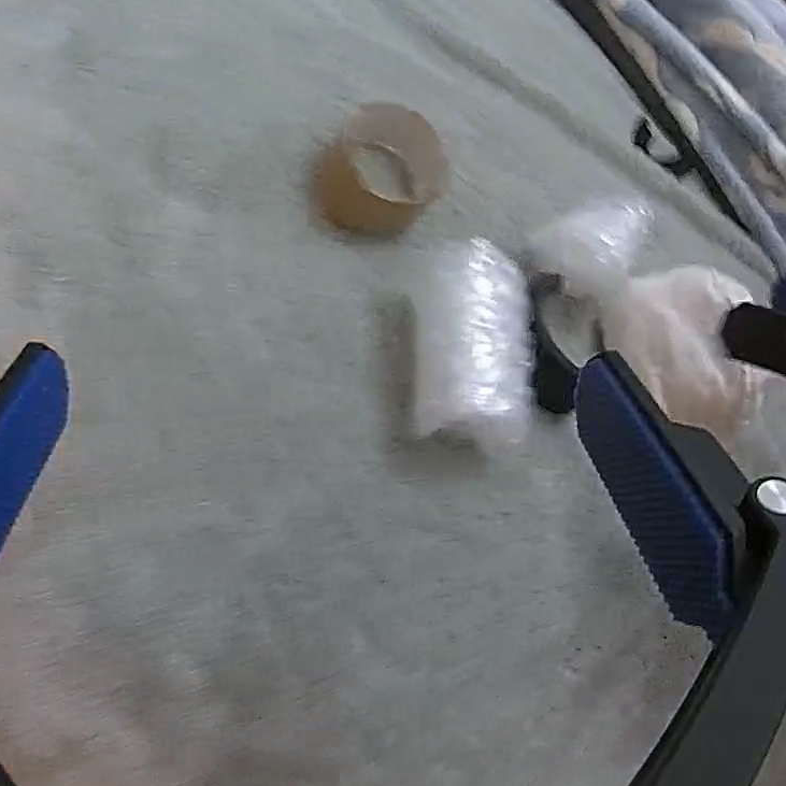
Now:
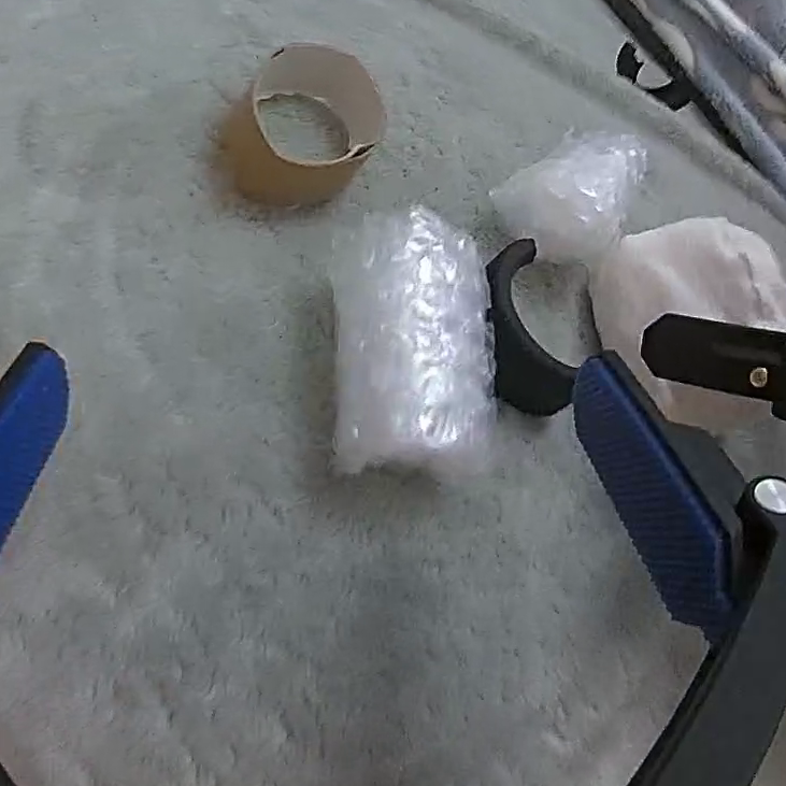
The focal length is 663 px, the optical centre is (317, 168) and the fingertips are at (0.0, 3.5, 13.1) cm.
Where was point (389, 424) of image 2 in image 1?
[457, 396]
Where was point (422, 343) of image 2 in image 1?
[481, 338]
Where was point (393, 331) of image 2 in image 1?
[459, 328]
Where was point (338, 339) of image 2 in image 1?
[414, 334]
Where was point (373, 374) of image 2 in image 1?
[444, 360]
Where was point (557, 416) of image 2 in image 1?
[568, 416]
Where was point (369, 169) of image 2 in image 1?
[431, 210]
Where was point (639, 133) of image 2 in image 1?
[648, 197]
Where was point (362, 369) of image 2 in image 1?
[435, 357]
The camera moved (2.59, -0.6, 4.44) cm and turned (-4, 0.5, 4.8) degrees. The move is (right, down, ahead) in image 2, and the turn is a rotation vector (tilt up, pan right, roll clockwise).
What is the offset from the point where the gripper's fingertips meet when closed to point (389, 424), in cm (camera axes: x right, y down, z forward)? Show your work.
In image 1: (457, 396)
Lens distortion: small
Corrected for the turn = (457, 396) rotated by (4, -0.5, -4.8) degrees = (464, 333)
Disparity in y = 333 - 424 = -91 px
Pixels from centre = 333 - 168 = 165 px
Depth = (focal length * move down - pixels from centre * move ahead) / disparity = (663 * (-0.6) - 165 * 4.44) / (-91) = (-397.8 - 732.6) / (-91) = -1130.4 / (-91) = 12.4 cm
Right of the camera ≈ 1.4 cm
Down from the camera ≈ 5.1 cm
Offset = (right, down, depth) - fingertips = (1.4, 5.1, 12.4) - (0.0, 3.5, 13.1) = (1.4, 1.6, -0.7) cm
Would closing now pinch that exact spot? maybe
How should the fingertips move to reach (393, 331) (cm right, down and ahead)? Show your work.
In image 1: (459, 328)
Lens distortion: too large to triangulate
Depth ≈ 14.1 cm
Right of the camera = (x - centre x) * depth / focal length = (393 - 317) * 14.1 / 663 = 1.6 cm
Down from the camera = (y - centre y) * depth / focal length = (331 - 168) * 14.1 / 663 = 3.5 cm
Offset = (right, down, depth) - fingertips = (1.6, 3.5, 14.1) - (0.0, 3.5, 13.1) = (1.6, 0.0, 1.0) cm
Would closing now pinch that exact spot? maybe
